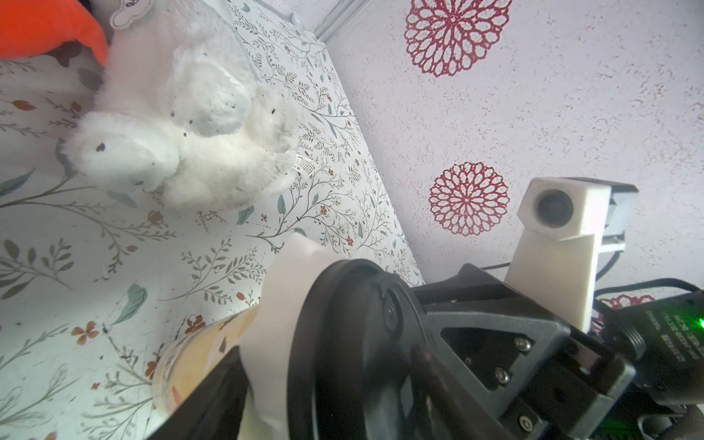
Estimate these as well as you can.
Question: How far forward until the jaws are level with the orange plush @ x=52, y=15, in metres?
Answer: 0.128 m ahead.

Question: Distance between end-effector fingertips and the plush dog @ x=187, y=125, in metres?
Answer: Around 0.140 m to the plush dog @ x=187, y=125.

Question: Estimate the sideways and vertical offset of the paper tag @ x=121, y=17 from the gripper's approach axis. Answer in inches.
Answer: It's 6.0 in left and 5.1 in up.

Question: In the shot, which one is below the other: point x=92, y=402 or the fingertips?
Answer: In the shot, point x=92, y=402 is below the fingertips.

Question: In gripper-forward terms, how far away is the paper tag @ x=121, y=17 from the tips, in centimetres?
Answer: Roughly 15.4 cm.

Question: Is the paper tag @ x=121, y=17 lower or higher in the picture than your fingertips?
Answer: The paper tag @ x=121, y=17 is higher in the picture.

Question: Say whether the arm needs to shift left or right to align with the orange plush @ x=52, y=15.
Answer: left

